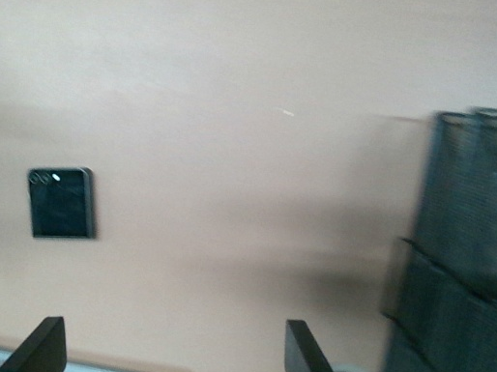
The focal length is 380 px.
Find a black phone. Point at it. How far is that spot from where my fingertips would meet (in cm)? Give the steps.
Where the fingertips would meet: pixel (178, 328), depth ≈ 16.4 cm
Black phone: pixel (60, 191), depth ≈ 43.9 cm
Forward = object depth − fingertip depth = 43.9 − 16.4 = 27.5 cm
Right of the fingertips ≈ -15.8 cm
Down from the fingertips ≈ -6.1 cm
Distance = √(forward² + right² + down²) = √(27.5² + (-15.8)² + (-6.1)²) = 32.3 cm
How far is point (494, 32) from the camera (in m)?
0.362
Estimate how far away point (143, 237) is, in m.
0.438
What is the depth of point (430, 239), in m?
0.354
